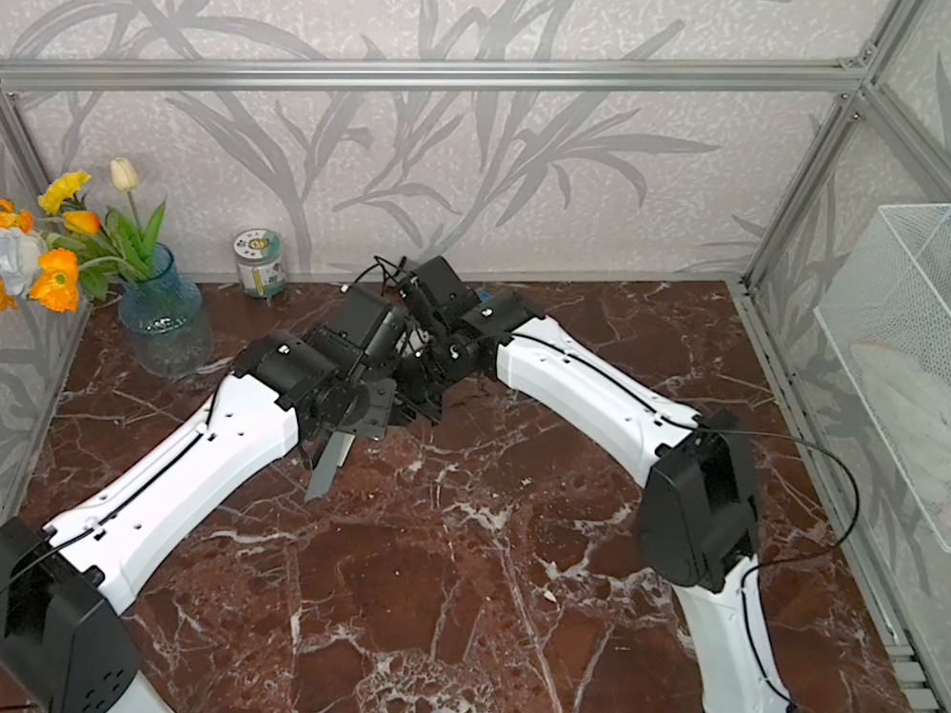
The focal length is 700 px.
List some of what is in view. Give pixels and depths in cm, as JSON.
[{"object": "small green white can", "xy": [263, 270], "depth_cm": 116.9}, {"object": "glass vase", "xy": [163, 315], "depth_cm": 102.1}]
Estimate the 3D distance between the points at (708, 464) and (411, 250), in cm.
73.8
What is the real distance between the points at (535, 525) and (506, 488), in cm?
6.5
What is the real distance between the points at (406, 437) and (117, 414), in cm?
43.7
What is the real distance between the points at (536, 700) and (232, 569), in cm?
40.2
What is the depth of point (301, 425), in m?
0.545
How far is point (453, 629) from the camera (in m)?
0.855
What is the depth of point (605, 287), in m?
1.223
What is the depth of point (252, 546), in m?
0.926
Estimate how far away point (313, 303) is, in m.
1.209
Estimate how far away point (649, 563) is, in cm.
58.9
